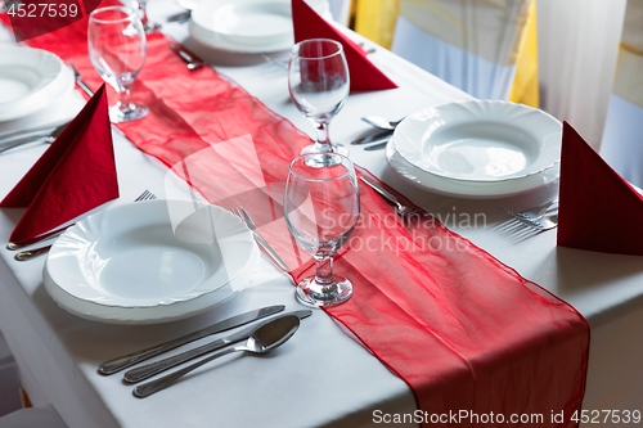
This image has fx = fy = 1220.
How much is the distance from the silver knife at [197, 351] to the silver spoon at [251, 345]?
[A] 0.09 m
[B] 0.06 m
[B]
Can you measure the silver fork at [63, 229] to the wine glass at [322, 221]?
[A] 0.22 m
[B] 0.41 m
[B]
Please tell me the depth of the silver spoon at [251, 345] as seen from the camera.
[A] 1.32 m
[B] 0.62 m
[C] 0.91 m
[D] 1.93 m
[A]
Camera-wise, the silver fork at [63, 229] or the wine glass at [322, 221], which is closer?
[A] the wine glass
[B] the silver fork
[A]
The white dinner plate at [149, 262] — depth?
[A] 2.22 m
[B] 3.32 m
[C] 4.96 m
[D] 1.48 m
[D]
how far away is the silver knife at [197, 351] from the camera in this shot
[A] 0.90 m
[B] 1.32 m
[B]
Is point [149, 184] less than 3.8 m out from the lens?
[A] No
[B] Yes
[B]
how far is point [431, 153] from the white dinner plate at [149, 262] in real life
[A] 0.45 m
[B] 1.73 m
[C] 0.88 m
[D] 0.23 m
[A]
